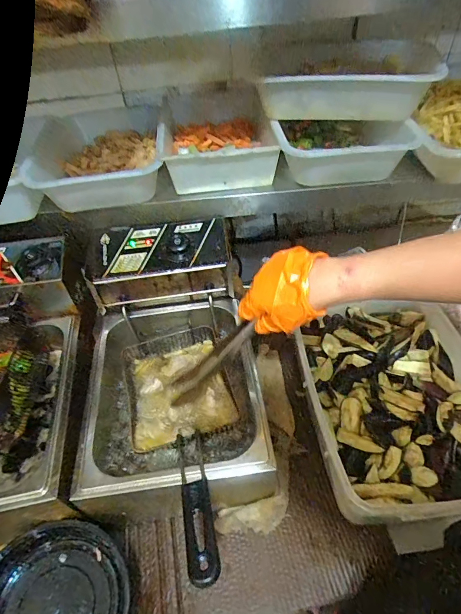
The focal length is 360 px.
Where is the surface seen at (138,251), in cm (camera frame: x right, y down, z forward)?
(-17.3, -10.3, 68.1)

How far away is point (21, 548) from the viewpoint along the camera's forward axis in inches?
20.71

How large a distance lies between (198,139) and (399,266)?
24.93 inches

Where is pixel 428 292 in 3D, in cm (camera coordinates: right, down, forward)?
(20.7, -1.5, 38.0)

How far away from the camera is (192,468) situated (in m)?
0.506

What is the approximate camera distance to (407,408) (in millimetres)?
619

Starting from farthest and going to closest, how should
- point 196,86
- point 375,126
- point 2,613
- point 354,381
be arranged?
point 196,86, point 375,126, point 354,381, point 2,613

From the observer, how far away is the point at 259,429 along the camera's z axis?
545 mm

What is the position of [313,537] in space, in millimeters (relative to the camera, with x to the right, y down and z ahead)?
(130, 363, 572)

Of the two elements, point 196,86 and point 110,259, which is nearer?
point 110,259

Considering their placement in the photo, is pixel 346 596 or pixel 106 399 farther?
pixel 106 399

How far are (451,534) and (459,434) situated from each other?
185 millimetres

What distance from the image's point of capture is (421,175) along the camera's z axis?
684 millimetres

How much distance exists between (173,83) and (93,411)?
2.695ft

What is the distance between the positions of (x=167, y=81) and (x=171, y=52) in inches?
2.99

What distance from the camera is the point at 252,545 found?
0.571 m

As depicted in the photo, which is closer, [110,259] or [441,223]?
[110,259]

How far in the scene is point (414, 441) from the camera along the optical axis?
587 mm

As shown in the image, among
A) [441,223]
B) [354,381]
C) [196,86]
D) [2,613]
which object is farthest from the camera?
[441,223]

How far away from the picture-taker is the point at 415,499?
1.758ft

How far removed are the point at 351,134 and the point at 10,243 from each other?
760mm

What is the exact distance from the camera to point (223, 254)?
0.681 metres

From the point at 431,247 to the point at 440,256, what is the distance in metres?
0.013
